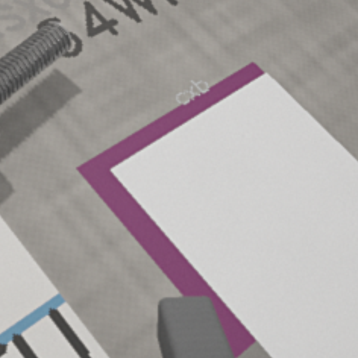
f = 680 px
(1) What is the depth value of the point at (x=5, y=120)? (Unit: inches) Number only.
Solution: 7.2
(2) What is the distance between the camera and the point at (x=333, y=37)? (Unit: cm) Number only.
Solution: 23.8
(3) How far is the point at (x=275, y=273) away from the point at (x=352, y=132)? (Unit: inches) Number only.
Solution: 2.3
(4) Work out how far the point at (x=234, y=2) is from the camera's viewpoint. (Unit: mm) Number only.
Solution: 233
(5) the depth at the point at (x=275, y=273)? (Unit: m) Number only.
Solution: 0.185
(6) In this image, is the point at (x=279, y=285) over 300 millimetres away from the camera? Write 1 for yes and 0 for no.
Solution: 0
